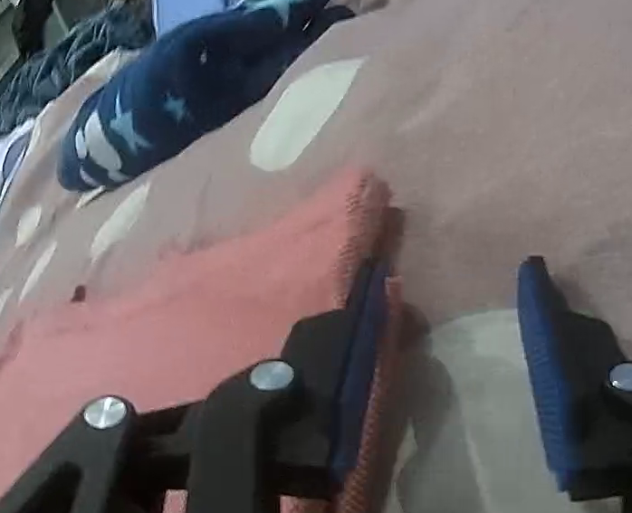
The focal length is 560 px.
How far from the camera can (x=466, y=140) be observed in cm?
15.9

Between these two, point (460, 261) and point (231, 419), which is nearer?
point (231, 419)

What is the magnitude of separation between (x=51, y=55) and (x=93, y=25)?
0.16 metres

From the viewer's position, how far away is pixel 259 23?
410 mm

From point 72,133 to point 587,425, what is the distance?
1.996 ft

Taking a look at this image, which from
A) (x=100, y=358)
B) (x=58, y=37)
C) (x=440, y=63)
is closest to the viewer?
(x=440, y=63)

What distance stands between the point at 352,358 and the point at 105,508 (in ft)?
0.17

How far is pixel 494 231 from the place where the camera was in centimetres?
13.2

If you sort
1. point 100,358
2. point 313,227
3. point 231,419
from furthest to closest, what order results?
point 100,358 > point 313,227 > point 231,419

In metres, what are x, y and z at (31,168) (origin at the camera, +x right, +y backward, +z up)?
(-0.474, -0.817, 0.111)

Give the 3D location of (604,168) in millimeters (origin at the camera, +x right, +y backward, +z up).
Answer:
(68, -117, 19)

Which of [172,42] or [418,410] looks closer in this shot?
[418,410]

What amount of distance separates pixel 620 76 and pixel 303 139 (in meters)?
0.14

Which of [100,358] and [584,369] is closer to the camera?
[584,369]

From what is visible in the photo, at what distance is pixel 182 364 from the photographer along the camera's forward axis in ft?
0.60

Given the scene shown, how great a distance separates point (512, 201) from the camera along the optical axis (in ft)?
0.44

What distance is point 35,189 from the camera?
799mm

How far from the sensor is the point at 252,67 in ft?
1.31

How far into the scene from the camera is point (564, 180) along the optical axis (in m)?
0.12

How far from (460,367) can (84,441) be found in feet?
0.26

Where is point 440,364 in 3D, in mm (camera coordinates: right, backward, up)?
(27, -124, -25)

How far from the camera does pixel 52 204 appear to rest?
735 millimetres

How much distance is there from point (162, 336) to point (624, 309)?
16.5 cm
